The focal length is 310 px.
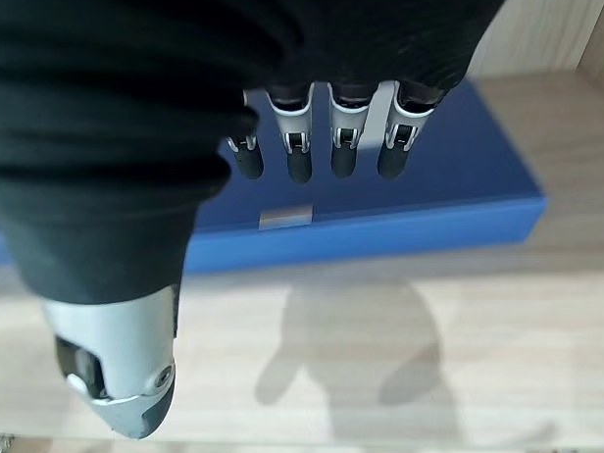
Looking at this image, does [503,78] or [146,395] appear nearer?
[146,395]

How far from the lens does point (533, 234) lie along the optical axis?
244 millimetres

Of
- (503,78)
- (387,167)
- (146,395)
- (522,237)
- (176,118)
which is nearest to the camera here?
(176,118)

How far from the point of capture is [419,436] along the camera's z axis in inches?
6.70

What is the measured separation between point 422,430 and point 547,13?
395mm

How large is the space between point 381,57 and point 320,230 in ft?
0.515

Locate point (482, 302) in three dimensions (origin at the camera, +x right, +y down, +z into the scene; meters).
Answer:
(0.124, 0.053, 0.216)

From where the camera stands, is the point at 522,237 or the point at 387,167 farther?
the point at 522,237

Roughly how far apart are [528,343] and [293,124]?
0.650ft

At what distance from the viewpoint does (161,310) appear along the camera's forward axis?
0.066 metres

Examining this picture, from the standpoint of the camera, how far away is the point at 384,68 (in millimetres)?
74

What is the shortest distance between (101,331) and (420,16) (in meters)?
0.087

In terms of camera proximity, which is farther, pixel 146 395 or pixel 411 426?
pixel 411 426

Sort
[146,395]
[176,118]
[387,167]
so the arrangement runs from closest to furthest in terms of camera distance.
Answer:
1. [176,118]
2. [146,395]
3. [387,167]

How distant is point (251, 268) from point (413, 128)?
0.531 feet

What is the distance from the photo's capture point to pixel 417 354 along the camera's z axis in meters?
0.199

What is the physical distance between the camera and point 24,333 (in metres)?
0.235

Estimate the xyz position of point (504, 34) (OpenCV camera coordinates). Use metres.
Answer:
(0.207, -0.196, 0.336)

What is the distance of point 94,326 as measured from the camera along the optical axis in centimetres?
5.9

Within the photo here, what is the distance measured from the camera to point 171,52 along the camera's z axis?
0.042 meters

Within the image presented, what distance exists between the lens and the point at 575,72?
13.68 inches

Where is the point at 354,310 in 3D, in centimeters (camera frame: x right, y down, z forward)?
(3.8, 6.1, 22.0)

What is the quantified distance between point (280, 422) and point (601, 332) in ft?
0.688
